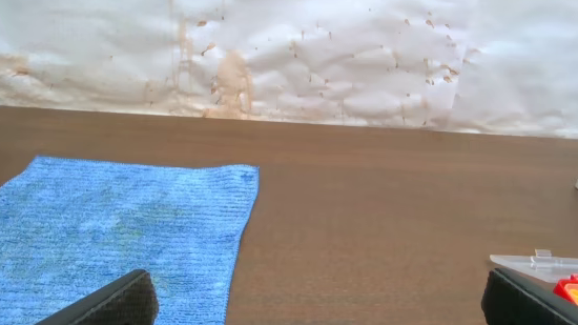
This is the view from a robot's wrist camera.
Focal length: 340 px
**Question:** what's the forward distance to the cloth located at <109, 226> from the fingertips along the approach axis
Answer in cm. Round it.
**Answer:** 20

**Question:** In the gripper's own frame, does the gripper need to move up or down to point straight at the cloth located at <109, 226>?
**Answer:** down

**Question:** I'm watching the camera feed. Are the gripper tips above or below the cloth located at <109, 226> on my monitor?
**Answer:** below

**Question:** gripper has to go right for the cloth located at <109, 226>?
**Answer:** no

